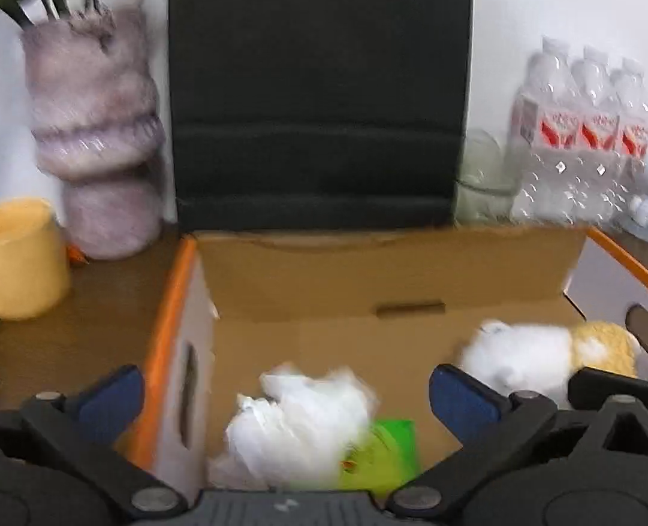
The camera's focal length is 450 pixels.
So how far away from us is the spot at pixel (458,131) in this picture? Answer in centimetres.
37 centimetres or so.
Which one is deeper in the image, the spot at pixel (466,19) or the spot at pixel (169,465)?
The spot at pixel (466,19), it's more distant.
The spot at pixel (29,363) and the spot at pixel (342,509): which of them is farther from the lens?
The spot at pixel (29,363) is further away.
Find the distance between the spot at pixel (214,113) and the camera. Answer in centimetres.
Roughly 35 centimetres.
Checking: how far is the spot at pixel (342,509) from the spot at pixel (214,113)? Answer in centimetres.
I get 35 centimetres.
